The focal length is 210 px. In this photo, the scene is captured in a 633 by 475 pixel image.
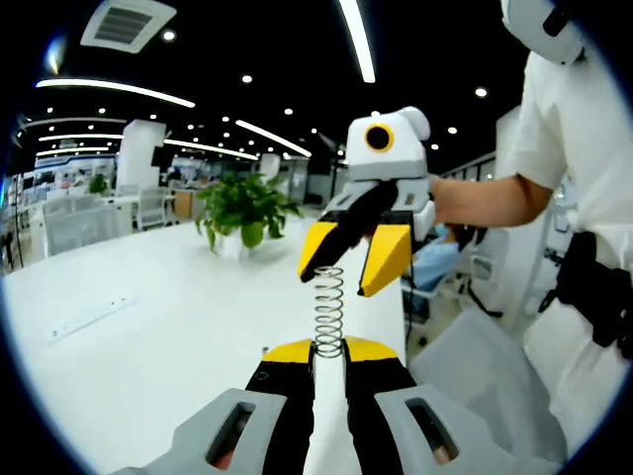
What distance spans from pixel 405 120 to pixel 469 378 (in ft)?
1.054

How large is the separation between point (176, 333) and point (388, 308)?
1.631 ft

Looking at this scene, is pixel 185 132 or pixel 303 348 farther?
pixel 185 132

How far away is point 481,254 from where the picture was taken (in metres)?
1.765

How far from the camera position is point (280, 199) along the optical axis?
0.691 metres

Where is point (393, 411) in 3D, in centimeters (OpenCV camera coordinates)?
(2.0, 5.0, 4.5)

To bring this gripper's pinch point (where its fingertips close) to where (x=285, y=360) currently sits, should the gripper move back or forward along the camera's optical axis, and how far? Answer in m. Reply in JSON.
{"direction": "back", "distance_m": 0.035}

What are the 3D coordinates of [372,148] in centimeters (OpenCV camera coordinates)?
(4.4, -8.5, 17.6)

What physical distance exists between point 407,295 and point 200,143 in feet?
21.881

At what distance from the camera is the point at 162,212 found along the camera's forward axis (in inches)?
91.47

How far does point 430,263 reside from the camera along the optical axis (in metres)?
1.019

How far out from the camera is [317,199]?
5.443 m

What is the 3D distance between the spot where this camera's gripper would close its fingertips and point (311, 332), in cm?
30.1

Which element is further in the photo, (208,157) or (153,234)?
(208,157)

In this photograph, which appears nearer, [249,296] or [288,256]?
[249,296]

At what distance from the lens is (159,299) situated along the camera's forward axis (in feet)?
1.195

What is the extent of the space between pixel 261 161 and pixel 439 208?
574.1 centimetres

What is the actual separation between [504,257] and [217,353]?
2535mm

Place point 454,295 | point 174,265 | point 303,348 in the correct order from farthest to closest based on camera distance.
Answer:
point 454,295 → point 174,265 → point 303,348

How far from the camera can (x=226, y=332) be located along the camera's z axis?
1.101 feet

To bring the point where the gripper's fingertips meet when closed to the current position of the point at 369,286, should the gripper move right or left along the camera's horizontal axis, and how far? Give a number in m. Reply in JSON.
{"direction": "right", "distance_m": 0.019}

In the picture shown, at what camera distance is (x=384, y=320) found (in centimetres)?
45.8

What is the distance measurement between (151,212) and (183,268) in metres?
2.601

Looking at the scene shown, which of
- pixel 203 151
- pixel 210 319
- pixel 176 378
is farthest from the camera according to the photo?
pixel 203 151

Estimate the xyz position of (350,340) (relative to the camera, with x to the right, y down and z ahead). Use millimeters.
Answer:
(14, 52, 100)

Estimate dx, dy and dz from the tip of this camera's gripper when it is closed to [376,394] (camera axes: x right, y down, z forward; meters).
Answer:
(0.014, -0.007, -0.060)

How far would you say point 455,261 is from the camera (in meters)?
0.981
